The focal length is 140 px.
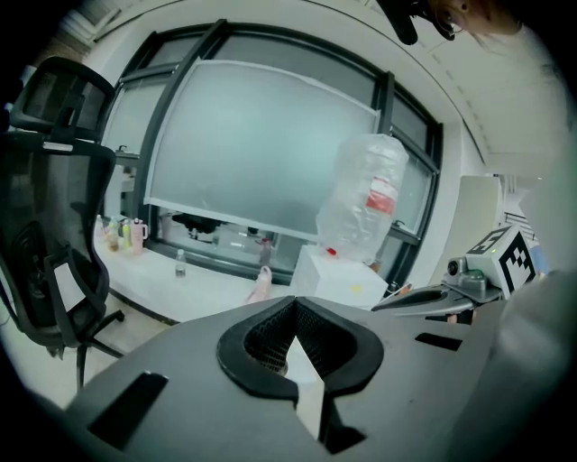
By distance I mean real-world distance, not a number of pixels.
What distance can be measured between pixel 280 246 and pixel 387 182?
903 millimetres

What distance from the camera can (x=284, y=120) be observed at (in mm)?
795

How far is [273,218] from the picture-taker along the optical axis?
37.76 inches

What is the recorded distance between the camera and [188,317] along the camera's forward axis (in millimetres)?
660

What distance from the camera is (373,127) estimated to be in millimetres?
875

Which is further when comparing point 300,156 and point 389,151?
point 300,156

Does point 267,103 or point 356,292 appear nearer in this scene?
point 356,292

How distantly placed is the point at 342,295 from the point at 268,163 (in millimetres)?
860

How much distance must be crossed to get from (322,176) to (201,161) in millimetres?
856

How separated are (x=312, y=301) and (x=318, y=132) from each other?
42.43 inches

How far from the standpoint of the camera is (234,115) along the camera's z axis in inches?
28.97

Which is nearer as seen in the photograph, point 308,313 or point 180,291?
point 308,313

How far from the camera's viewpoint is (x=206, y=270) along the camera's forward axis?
2.899 feet

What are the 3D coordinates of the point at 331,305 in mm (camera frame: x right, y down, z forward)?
(30, 56, 92)

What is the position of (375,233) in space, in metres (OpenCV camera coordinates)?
(0.281, 0.012, 0.411)

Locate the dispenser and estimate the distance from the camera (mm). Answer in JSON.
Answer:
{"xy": [337, 275], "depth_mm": 392}

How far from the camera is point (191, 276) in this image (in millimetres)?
765

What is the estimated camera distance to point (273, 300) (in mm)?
102
